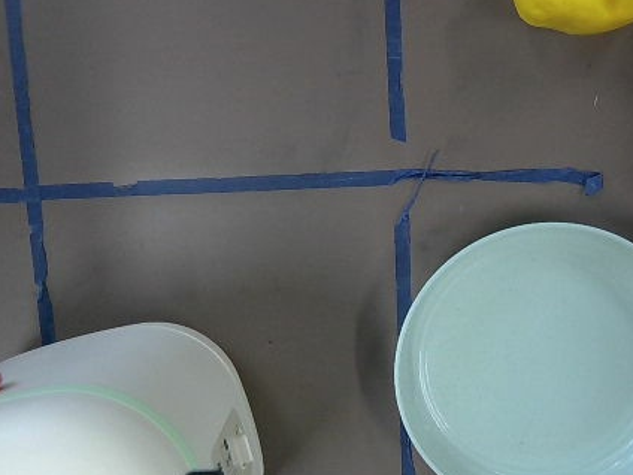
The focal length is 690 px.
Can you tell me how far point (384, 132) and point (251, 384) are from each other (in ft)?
0.644

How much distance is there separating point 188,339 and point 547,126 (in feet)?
0.870

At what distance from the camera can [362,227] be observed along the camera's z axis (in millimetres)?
459

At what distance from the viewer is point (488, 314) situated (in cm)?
44.9

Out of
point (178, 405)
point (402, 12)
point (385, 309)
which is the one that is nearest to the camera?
point (178, 405)

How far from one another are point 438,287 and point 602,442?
15.9 centimetres

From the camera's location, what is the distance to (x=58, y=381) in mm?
347

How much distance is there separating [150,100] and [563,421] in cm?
34.9

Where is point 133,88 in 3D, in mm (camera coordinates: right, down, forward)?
(-118, -96, 460)

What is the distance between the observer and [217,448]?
1.223ft

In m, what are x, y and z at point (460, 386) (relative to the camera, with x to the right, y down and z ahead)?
(0.097, 0.100, 0.459)

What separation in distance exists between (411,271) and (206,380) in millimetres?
149

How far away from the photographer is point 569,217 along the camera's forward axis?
1.453 ft

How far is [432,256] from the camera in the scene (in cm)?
45.8

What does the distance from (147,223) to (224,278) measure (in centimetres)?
6.3

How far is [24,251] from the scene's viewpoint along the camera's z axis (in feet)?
1.599

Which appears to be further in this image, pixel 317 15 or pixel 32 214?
pixel 32 214

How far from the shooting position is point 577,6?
373 mm

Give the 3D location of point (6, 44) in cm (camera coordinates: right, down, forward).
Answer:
(-19.8, -12.5, 46.3)

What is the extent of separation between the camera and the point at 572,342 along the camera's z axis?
448mm

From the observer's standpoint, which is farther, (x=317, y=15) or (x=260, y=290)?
(x=260, y=290)

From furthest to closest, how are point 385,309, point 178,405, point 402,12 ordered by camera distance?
point 385,309
point 402,12
point 178,405
